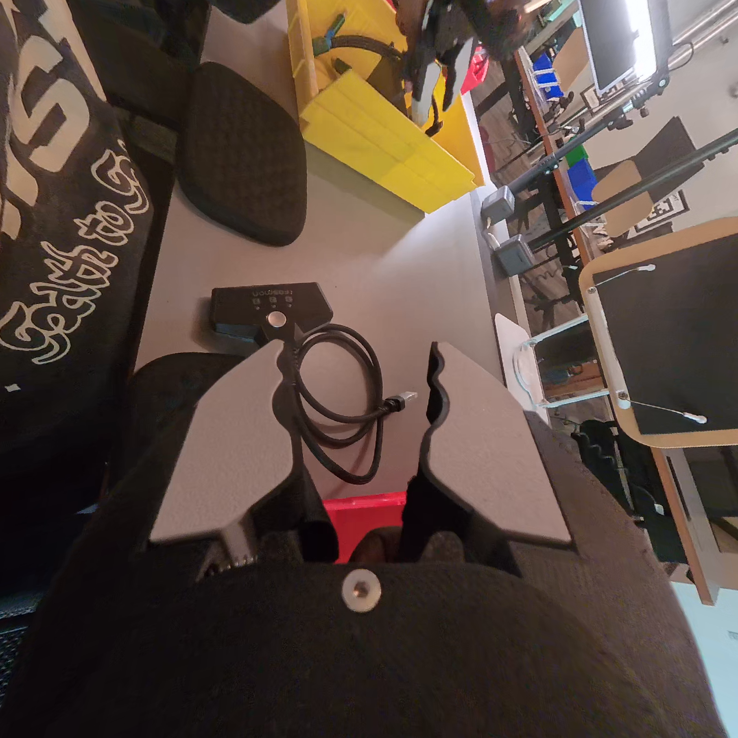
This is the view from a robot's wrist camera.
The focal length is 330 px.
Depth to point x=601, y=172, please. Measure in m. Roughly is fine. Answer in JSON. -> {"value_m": 3.07}
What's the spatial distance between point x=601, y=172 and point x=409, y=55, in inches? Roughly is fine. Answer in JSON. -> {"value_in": 145}
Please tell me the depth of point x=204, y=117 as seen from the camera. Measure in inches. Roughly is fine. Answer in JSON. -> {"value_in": 11}
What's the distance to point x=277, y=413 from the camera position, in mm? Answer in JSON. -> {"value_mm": 91}
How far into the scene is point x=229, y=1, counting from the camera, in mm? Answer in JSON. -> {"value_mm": 300}
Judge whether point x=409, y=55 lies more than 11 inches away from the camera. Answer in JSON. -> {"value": true}
